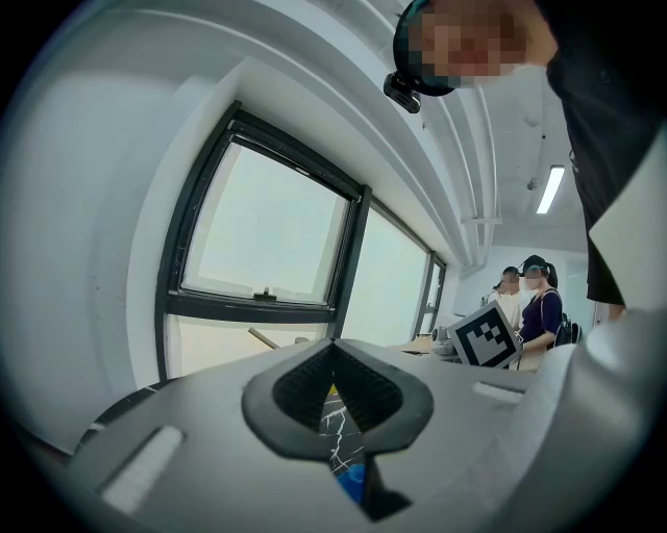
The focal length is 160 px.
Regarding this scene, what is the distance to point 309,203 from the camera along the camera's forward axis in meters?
0.864

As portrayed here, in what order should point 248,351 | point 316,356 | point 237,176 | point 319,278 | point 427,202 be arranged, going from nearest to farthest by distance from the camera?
point 316,356
point 237,176
point 248,351
point 319,278
point 427,202

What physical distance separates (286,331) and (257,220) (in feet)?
2.042

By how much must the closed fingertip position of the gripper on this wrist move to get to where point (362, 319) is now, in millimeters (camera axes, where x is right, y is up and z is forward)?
(227, -419, 1137)

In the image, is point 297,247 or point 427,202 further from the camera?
point 427,202

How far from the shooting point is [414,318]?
207.0cm

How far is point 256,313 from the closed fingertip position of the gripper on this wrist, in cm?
70.3

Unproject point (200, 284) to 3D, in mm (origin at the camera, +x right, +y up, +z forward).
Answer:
(-590, -100, 571)

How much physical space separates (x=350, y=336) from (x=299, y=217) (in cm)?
96.2

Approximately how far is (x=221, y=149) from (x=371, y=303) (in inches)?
55.71

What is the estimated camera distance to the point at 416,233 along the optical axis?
1694 mm

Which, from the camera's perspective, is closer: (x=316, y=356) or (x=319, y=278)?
(x=316, y=356)

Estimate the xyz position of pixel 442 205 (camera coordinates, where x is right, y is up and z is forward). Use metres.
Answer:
(1.088, 0.571, 1.342)

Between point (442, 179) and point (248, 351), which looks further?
point (442, 179)

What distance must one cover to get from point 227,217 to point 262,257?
25.2 cm

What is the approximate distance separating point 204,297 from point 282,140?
0.826 meters

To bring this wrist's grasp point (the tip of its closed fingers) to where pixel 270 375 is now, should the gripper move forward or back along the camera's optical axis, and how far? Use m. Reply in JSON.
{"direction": "back", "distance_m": 0.051}

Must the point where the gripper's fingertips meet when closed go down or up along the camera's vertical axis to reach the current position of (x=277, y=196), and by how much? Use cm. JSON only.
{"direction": "up", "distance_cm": 39.4}

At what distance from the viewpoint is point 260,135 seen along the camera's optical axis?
22.67 inches

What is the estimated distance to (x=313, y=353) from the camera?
0.084 metres

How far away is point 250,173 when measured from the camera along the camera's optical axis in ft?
2.125

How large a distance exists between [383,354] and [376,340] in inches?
63.04

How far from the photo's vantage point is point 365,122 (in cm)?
61.7

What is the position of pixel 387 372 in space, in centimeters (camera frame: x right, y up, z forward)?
(2.5, -5.2, 6.3)

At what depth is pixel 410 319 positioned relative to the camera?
1969mm

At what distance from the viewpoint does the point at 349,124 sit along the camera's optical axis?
1.826 ft

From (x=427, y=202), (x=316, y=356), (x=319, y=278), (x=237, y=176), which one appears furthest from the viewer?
(x=427, y=202)
